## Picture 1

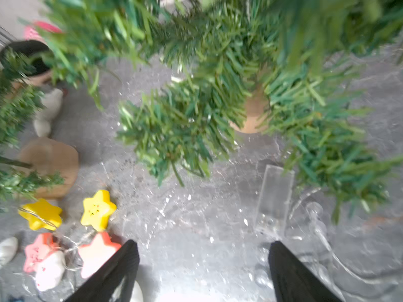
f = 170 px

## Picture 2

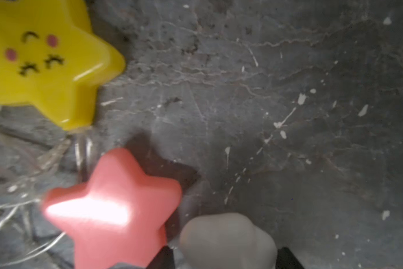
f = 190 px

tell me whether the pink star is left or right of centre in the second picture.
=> left
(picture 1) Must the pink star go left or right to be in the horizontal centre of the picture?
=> right
